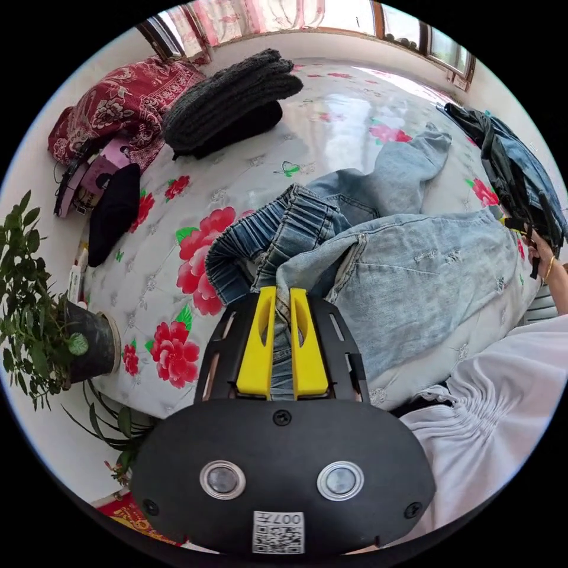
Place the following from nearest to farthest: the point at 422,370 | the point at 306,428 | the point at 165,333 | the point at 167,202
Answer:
the point at 306,428 < the point at 422,370 < the point at 165,333 < the point at 167,202

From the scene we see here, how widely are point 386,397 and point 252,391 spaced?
254mm

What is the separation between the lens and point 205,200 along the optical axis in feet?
1.017

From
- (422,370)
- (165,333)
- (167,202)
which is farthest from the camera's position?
(167,202)

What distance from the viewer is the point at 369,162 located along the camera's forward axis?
0.276 metres

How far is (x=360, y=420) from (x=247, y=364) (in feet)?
0.171

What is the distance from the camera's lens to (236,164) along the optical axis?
1.044 feet

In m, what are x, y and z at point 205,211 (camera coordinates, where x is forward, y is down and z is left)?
(0.304, -0.162, 0.168)

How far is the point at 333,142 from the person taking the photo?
0.297m

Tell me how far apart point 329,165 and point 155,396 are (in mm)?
619

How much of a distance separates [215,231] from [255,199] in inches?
3.87

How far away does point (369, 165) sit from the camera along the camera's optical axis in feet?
0.900

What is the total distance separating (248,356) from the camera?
7.3 centimetres

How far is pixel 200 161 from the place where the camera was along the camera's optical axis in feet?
1.126

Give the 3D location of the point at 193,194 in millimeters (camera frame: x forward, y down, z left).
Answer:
(320, -223, 218)

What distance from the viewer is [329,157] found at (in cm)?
28.9

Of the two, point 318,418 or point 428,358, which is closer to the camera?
point 318,418

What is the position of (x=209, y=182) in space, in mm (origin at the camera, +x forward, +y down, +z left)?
(320, -249, 179)

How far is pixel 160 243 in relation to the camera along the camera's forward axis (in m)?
0.312

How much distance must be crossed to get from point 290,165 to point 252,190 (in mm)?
98

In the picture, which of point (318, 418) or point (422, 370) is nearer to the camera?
point (318, 418)

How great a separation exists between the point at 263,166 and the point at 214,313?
32.0 cm

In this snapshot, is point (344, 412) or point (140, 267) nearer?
point (344, 412)
